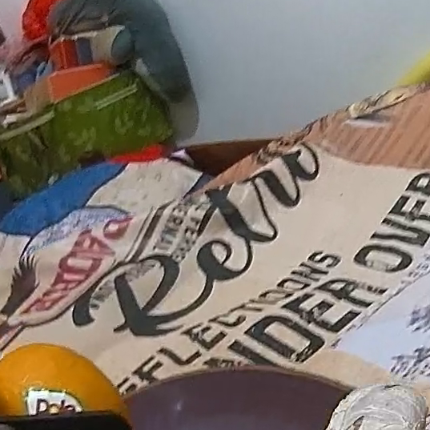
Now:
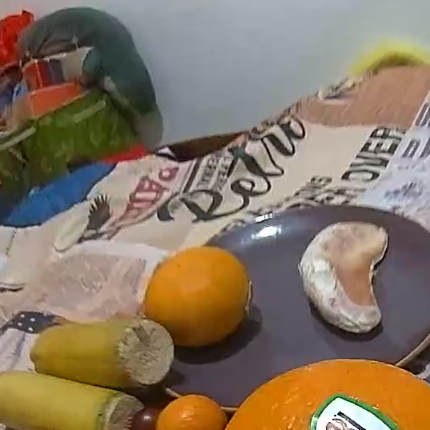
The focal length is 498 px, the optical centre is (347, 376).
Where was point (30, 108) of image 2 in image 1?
[50, 91]
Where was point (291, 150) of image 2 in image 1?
[294, 198]
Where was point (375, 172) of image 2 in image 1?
[406, 254]
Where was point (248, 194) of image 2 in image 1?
[215, 275]
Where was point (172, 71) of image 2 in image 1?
[210, 58]
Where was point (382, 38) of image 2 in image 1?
out of view
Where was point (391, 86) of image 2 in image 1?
out of view
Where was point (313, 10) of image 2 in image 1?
[369, 0]
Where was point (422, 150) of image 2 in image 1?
out of view
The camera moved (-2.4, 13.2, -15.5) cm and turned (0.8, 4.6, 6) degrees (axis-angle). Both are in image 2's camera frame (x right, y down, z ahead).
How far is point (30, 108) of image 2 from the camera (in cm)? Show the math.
Match in image 1: (50, 91)
Lens distortion: too large to triangulate
Depth by eye: about 115.6 cm
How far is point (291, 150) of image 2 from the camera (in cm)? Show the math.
Match in image 1: (294, 198)
Lens distortion: too large to triangulate
Depth by eye: about 55.2 cm
